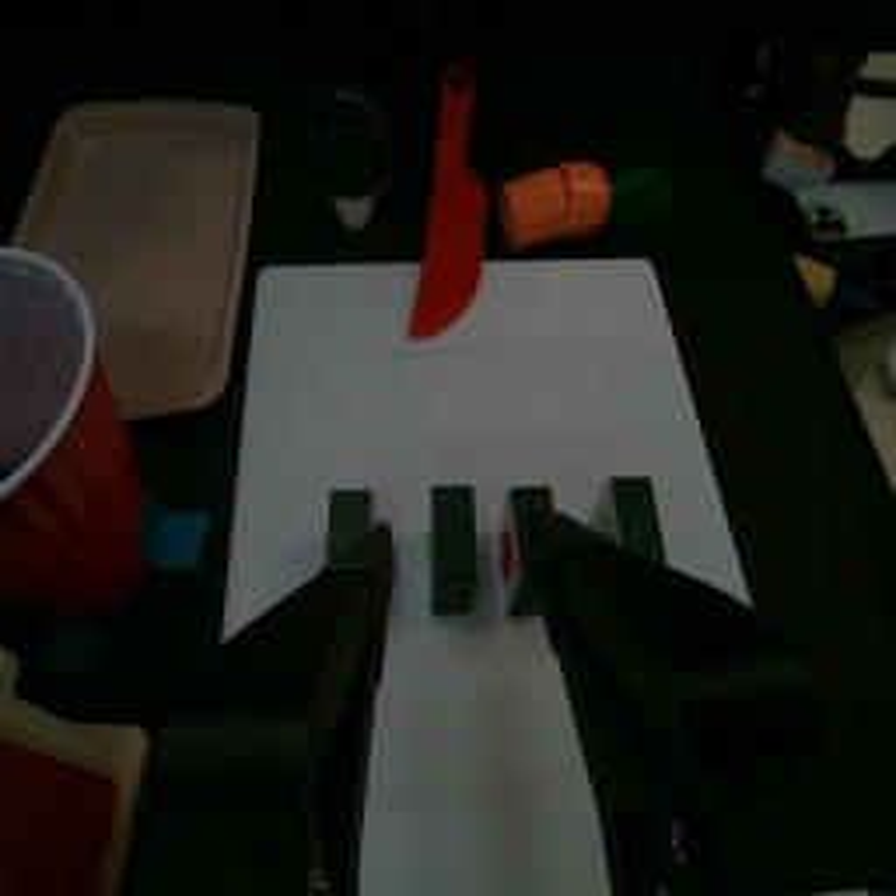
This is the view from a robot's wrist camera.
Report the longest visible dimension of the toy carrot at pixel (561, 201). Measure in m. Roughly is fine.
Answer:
0.12 metres.
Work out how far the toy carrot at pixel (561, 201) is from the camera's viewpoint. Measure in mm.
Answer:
336 millimetres.
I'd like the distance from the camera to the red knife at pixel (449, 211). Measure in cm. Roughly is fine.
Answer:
35 centimetres.
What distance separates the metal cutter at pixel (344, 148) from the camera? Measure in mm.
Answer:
376 millimetres.
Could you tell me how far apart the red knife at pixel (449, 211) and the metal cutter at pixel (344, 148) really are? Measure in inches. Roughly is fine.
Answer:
3 inches.
